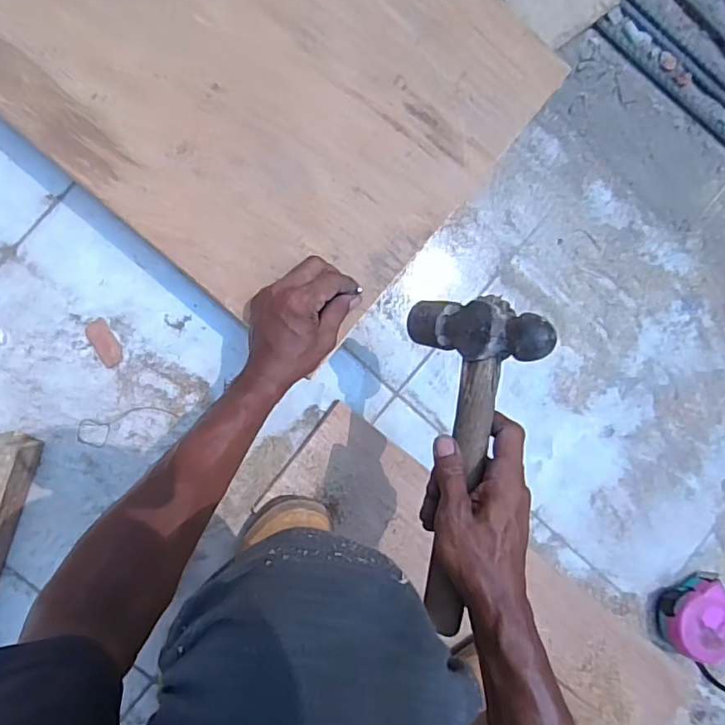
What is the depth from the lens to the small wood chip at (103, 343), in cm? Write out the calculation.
Opposite edges: (90, 321), (118, 366)
Actual size across the view ≈ 5.5 cm
Apparent size = √((118 − 90)² + (366 − 321)²) = 53 px
Focal length ≈ 550 px
Depth = focal length × actual size ÷ apparent size = 550 × 5.5 ÷ 53 = 57.1 cm
